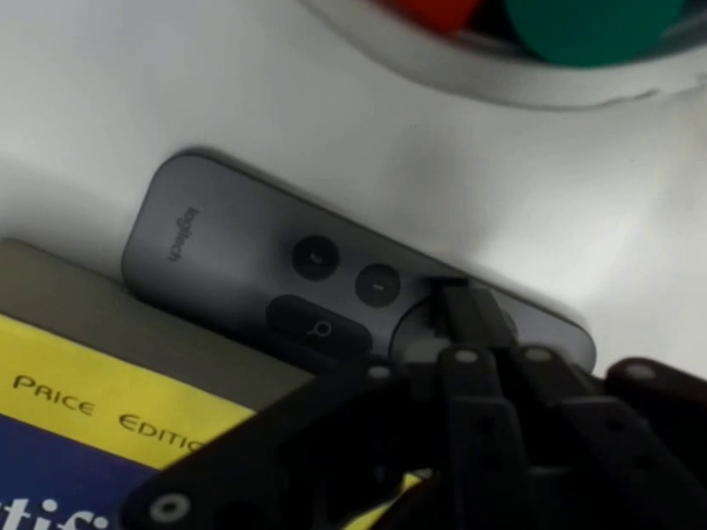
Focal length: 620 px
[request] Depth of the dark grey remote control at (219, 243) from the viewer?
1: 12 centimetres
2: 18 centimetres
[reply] 2
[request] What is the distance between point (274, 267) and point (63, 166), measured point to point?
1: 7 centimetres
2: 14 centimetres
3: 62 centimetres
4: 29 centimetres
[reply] 1
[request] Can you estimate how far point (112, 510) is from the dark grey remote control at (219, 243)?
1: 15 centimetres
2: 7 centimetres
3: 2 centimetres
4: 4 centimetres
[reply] 2
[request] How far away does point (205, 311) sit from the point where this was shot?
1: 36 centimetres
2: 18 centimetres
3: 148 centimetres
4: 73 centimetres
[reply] 2
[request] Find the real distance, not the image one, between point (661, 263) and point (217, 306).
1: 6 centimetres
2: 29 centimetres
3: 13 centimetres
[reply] 3
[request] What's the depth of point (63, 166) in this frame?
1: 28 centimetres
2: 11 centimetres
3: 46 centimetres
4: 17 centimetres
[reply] 4
